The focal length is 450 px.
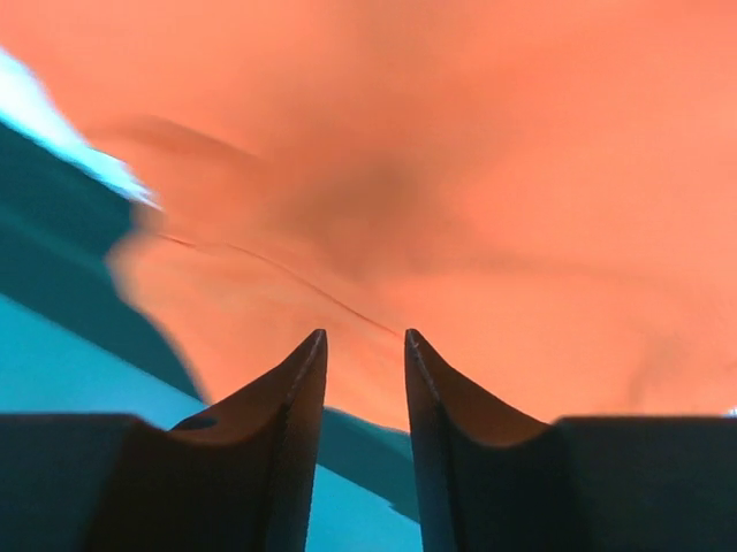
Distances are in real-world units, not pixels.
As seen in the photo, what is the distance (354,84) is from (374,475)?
0.252 m

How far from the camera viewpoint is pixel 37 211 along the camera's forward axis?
213 millimetres

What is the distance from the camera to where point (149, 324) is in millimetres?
251

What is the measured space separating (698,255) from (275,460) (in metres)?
0.168

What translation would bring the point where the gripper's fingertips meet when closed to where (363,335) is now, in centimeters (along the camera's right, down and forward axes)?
(-0.1, 0.7, 7.3)

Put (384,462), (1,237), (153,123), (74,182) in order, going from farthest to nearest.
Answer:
1. (384,462)
2. (1,237)
3. (74,182)
4. (153,123)

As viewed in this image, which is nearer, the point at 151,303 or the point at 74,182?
the point at 74,182

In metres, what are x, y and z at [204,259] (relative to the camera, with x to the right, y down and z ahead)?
(-0.077, -0.010, 0.212)

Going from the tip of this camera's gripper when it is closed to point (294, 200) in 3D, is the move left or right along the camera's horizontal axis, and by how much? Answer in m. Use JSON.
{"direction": "left", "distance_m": 0.029}

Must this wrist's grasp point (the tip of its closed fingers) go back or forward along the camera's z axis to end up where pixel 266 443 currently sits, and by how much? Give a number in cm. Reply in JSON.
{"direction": "back", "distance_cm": 8.5}

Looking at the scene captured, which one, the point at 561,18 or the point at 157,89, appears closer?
the point at 561,18

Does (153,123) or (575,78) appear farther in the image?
(153,123)

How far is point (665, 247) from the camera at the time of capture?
163mm

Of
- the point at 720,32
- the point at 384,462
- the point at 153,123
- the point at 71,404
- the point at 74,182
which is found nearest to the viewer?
the point at 720,32

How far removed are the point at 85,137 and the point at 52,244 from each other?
74 mm

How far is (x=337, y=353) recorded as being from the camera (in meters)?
0.235

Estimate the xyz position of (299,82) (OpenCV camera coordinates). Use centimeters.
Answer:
(-2.3, -6.7, 15.2)

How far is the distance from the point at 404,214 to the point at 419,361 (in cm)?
7.9

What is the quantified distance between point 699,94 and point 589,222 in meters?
0.049

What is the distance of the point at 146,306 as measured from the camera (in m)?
0.242

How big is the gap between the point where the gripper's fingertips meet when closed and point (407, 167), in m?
0.064

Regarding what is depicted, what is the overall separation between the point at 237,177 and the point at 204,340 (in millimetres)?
109

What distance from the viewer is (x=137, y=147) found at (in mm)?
181

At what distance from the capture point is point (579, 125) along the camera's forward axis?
144mm

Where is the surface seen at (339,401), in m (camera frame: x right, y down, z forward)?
(-0.017, 0.070, 0.261)

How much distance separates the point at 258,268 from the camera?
20.9 cm

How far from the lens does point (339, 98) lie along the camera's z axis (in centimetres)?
15.3
